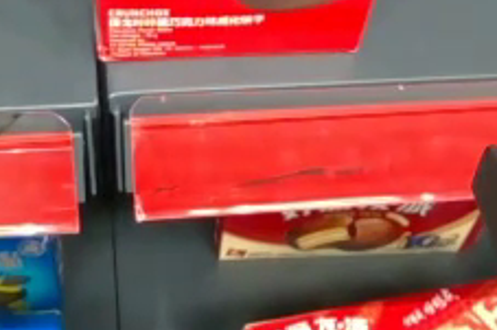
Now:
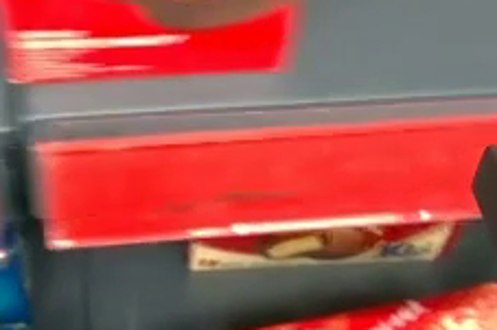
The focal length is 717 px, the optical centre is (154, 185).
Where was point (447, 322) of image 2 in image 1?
[479, 309]
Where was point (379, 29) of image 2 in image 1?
[447, 14]
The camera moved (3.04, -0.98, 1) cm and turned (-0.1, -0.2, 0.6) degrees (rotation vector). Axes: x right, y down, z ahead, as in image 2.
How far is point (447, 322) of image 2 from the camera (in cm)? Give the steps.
Same point in image 1: (479, 309)
Lens distortion: small
Corrected for the turn = (479, 309) rotated by (0.1, 0.2, -0.6) degrees = (483, 304)
Disparity in x = 483 - 447 = 36 px
Pixels from centre = 483 - 154 = 329 px
Depth = (focal length * move right - pixels from centre * move ahead) / disparity = (717 * 3.04 - 329 * 1) / 36 = (2179.68 - 329) / 36 = 1850.68 / 36 = 51.4 cm
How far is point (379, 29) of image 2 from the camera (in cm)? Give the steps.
Same point in image 1: (447, 14)
Lens distortion: small
Corrected for the turn = (447, 14) rotated by (0.1, 0.2, -0.6) degrees = (448, 9)
Disparity in x = 448 - 379 = 69 px
Pixels from centre = 448 - 154 = 294 px
Depth = (focal length * move right - pixels from centre * move ahead) / disparity = (717 * 3.04 - 294 * 1) / 69 = (2179.68 - 294) / 69 = 1885.68 / 69 = 27.3 cm
